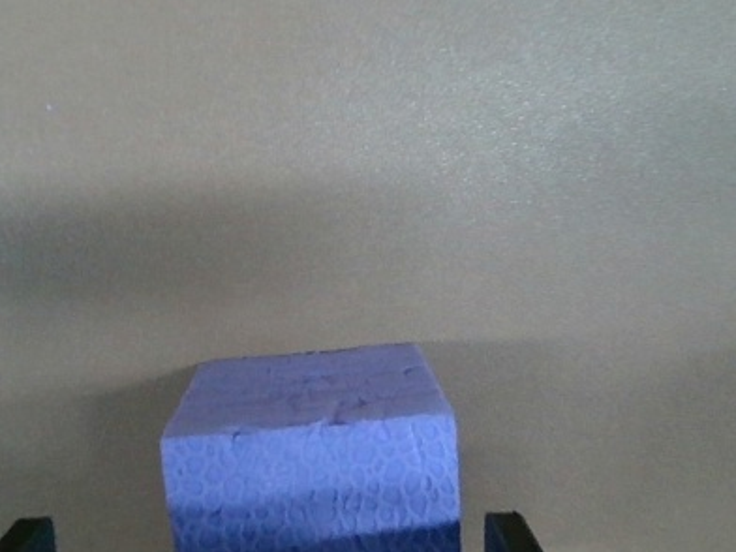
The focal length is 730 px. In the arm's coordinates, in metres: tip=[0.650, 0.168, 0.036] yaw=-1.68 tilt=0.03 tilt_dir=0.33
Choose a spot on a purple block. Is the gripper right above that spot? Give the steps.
Purple block: pixel (320, 521)
Spot straight below the gripper: (271, 522)
Offset right in the image ~ 0.011 m
Offset up in the image ~ 0.009 m
Image right, in the arm's axes = (cos(yaw), sin(yaw)) = (cos(-1.68), sin(-1.68)) = (-0.109, -0.994)
Image up, in the arm's axes = (-sin(yaw), cos(yaw)) = (0.994, -0.109)
Move = offset right * image right + offset up * image up = 0.011 * (-0.109, -0.994) + 0.009 * (0.994, -0.109) = (0.008, -0.012) m
Goal = tip + move = (0.650, 0.168) + (0.008, -0.012) = (0.658, 0.156) m
Distance to move = sqrt(0.008**2 + (-0.012)**2) = 0.014 m
Lined up (within 0.02 m)? 0.014 < 0.02, so yes
